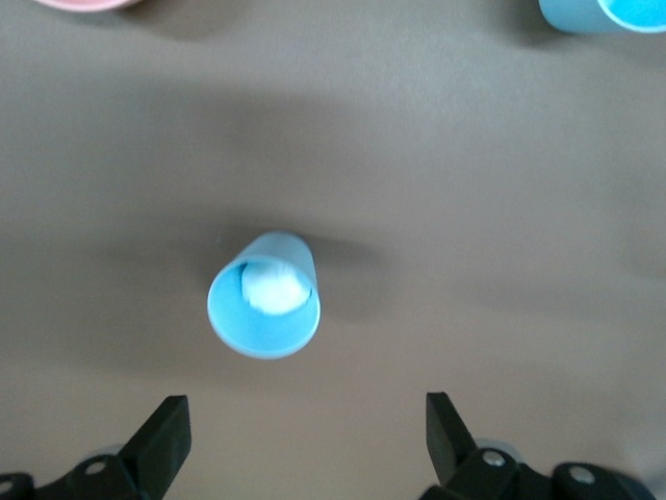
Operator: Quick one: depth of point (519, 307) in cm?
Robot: 35.7 cm.
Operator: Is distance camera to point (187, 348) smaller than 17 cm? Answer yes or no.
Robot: No.
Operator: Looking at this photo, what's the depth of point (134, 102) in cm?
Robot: 29.9 cm.
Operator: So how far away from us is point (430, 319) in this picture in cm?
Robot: 36.3 cm.
